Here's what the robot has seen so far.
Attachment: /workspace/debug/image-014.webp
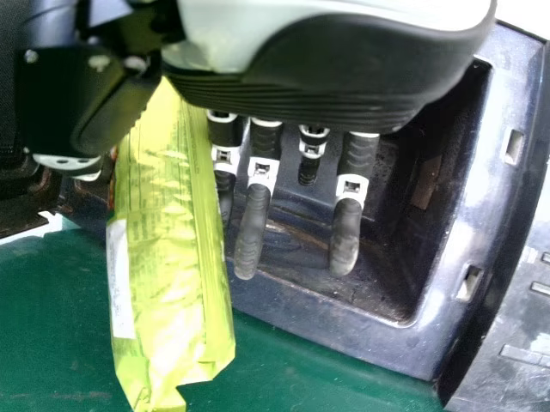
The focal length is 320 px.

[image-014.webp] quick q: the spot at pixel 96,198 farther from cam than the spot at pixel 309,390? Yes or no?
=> yes
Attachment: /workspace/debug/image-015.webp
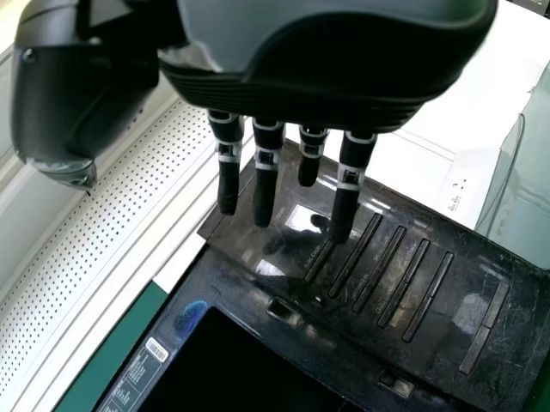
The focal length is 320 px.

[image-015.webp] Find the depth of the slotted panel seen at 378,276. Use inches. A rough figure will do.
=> 7
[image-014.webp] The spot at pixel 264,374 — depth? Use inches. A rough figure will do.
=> 7
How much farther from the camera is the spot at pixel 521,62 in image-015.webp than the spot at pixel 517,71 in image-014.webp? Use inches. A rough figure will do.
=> 22
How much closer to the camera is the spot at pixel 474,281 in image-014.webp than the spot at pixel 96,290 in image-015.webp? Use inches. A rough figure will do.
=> 20
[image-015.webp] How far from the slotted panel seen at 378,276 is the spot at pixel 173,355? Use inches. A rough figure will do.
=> 6
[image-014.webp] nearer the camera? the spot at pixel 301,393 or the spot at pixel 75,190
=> spot at pixel 301,393
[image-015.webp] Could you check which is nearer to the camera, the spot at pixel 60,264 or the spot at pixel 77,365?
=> spot at pixel 77,365
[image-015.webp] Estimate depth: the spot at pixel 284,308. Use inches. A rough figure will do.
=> 8
